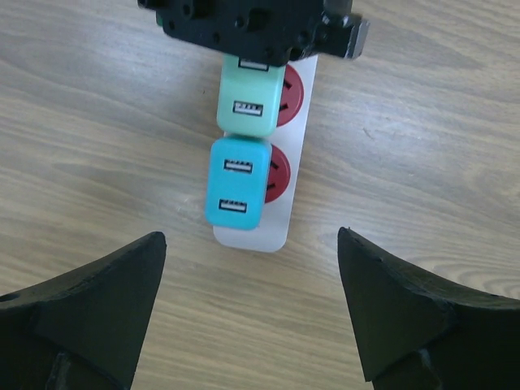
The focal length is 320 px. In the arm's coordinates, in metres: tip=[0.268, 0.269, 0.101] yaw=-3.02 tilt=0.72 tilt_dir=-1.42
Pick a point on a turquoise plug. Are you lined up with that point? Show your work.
Turquoise plug: pixel (238, 191)
Spot straight below the gripper: (250, 238)
Gap right in the picture ≈ -0.005 m
Gap up in the picture ≈ 0.023 m
Picture right, in the arm's axes = (cos(yaw), sin(yaw)) = (cos(-3.02), sin(-3.02)) = (-0.993, -0.121)
Picture up, in the arm's axes = (-sin(yaw), cos(yaw)) = (0.121, -0.993)
Move = gap right * picture right + gap up * picture up = -0.005 * (-0.993, -0.121) + 0.023 * (0.121, -0.993) = (0.008, -0.022) m
Goal = tip + move = (0.268, 0.269) + (0.008, -0.022) = (0.276, 0.247) m
Length of the move = sqrt(0.008^2 + (-0.022)^2) = 0.023 m
Lined up (within 0.02 m)? 0.023 >= 0.02, so no
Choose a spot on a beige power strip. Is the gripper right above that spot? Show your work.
Beige power strip: pixel (296, 154)
Spot straight below the gripper: (250, 238)
Gap right in the picture ≈ 0.024 m
Gap up in the picture ≈ 0.037 m
Picture right, in the arm's axes = (cos(yaw), sin(yaw)) = (cos(-3.02), sin(-3.02)) = (-0.993, -0.121)
Picture up, in the arm's axes = (-sin(yaw), cos(yaw)) = (0.121, -0.993)
Move = gap right * picture right + gap up * picture up = 0.024 * (-0.993, -0.121) + 0.037 * (0.121, -0.993) = (-0.019, -0.040) m
Goal = tip + move = (0.268, 0.269) + (-0.019, -0.040) = (0.249, 0.229) m
Length of the move = sqrt((-0.019)^2 + (-0.040)^2) = 0.044 m
Lined up (within 0.02 m)? 0.044 >= 0.02, so no
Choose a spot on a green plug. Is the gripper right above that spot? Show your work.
Green plug: pixel (248, 101)
Spot straight below the gripper: (250, 238)
Gap right in the picture ≈ 0.000 m
Gap up in the picture ≈ 0.059 m
Picture right, in the arm's axes = (cos(yaw), sin(yaw)) = (cos(-3.02), sin(-3.02)) = (-0.993, -0.121)
Picture up, in the arm's axes = (-sin(yaw), cos(yaw)) = (0.121, -0.993)
Move = gap right * picture right + gap up * picture up = 0.000 * (-0.993, -0.121) + 0.059 * (0.121, -0.993) = (0.007, -0.059) m
Goal = tip + move = (0.268, 0.269) + (0.007, -0.059) = (0.275, 0.210) m
Length of the move = sqrt(0.007^2 + (-0.059)^2) = 0.059 m
Lined up (within 0.02 m)? 0.059 >= 0.02, so no
